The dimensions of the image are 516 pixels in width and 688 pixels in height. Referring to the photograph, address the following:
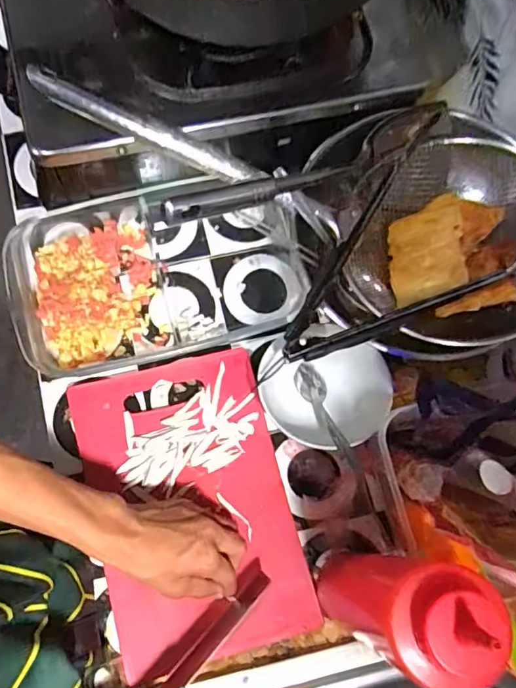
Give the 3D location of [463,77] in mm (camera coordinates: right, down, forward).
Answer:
(218, -282, 605)

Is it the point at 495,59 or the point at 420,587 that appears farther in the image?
the point at 495,59

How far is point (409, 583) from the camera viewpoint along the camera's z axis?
0.280m

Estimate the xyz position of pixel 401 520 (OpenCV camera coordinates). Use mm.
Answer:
(121, 150, 425)

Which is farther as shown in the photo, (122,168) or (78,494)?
(122,168)

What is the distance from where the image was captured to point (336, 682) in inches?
16.60

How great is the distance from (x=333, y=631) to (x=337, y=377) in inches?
9.39

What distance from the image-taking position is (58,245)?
53.0cm

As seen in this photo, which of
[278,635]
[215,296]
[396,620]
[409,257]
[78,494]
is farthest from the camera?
[215,296]

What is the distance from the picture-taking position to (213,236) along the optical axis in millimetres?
566

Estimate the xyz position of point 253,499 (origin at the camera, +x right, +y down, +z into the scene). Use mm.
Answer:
(-4, 152, 483)

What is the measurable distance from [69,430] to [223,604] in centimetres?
22.5

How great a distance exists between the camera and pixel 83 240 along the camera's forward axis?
538 mm

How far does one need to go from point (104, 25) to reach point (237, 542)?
62.5 cm

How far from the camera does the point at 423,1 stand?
65.9 centimetres

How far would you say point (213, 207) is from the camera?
0.408 metres

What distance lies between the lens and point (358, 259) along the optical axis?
1.679 feet

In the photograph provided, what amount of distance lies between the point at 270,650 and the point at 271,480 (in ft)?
0.503

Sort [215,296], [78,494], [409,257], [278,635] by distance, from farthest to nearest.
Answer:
1. [215,296]
2. [409,257]
3. [278,635]
4. [78,494]

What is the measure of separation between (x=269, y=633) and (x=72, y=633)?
6.93 inches

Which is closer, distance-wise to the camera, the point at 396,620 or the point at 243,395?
the point at 396,620

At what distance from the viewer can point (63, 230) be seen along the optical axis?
0.543 m

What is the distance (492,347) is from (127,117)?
0.360 m
